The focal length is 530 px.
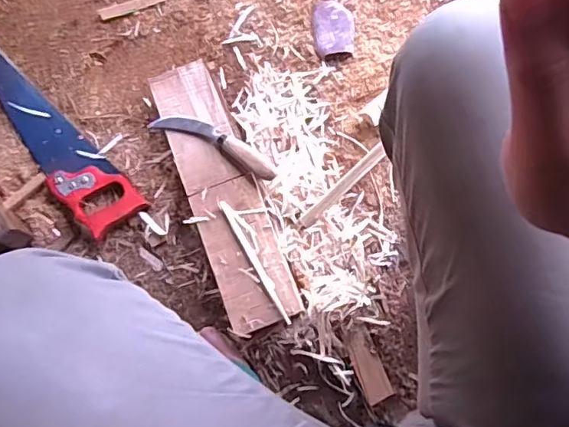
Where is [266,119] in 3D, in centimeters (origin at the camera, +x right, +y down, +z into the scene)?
(-2.5, -14.5, 80.7)

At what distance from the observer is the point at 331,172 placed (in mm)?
782

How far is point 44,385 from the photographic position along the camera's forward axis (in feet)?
1.126

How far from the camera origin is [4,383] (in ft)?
1.106

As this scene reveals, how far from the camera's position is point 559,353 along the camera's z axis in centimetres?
36.8

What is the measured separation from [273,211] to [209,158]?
0.120 meters

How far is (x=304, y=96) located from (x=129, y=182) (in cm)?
29.4

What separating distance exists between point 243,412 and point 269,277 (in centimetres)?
32.4

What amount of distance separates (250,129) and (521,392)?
541 millimetres

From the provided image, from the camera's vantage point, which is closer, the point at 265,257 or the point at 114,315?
the point at 114,315

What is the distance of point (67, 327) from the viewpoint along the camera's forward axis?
36.2 cm

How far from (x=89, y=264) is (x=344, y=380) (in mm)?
425

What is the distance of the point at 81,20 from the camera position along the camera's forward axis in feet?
2.983

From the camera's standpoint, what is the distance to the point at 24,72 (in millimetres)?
892

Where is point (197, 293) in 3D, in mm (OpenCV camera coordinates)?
(-125, 116, 810)

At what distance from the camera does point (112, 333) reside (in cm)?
37.9

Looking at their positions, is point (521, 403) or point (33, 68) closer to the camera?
point (521, 403)

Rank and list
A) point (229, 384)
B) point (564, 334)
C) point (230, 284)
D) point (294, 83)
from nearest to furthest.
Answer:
point (564, 334)
point (229, 384)
point (230, 284)
point (294, 83)

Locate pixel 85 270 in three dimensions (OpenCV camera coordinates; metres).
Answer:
(-0.140, 0.040, 0.399)

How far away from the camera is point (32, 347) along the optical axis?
34.7cm

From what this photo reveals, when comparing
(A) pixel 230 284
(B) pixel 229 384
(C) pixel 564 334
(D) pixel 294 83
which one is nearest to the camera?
(C) pixel 564 334

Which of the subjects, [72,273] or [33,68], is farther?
[33,68]

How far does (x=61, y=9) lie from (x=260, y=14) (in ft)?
1.110
